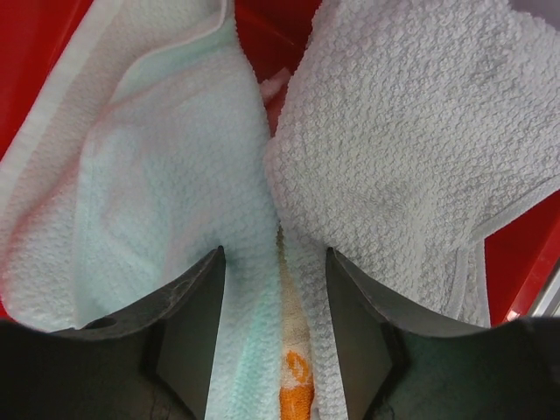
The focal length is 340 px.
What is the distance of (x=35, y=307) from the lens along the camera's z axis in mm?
165

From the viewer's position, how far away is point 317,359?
0.521 feet

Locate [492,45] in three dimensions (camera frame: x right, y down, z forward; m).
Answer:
(0.066, -0.051, 0.105)

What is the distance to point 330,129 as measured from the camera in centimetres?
12.4

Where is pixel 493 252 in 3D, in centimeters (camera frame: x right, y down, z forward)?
(11.7, 2.2, 18.3)

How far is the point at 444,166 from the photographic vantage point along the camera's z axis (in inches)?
5.63

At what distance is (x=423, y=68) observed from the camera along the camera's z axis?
0.112 meters

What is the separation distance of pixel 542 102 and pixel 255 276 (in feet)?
0.424

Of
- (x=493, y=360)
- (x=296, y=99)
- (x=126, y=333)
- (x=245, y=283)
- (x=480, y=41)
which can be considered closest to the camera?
(x=493, y=360)

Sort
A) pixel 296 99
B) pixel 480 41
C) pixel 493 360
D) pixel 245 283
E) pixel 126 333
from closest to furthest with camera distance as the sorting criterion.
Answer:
pixel 493 360 < pixel 126 333 < pixel 480 41 < pixel 296 99 < pixel 245 283

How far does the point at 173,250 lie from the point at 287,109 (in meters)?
0.081

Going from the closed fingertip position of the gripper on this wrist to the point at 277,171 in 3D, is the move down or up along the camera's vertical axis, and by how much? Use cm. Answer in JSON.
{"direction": "up", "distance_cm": 3.6}

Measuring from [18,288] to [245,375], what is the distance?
11.8 cm

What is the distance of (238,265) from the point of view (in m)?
0.152

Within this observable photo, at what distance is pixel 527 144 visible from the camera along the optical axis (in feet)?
0.436

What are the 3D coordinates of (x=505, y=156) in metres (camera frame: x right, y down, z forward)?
(0.092, -0.022, 0.137)

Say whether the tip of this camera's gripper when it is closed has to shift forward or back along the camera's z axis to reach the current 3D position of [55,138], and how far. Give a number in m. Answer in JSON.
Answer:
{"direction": "forward", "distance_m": 0.019}

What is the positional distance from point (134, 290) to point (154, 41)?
12.5cm

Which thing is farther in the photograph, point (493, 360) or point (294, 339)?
point (294, 339)

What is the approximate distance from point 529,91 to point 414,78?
41mm

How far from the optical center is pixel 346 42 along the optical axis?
11.7cm

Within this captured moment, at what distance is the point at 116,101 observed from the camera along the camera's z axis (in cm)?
16.2

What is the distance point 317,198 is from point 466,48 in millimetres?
70

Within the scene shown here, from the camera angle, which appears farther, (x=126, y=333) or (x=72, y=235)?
(x=72, y=235)

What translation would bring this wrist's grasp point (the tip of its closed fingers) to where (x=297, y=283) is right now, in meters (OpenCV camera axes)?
(0.010, 0.011, 0.004)

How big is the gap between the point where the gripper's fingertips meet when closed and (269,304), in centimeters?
2.6

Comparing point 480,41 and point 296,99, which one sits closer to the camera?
point 480,41
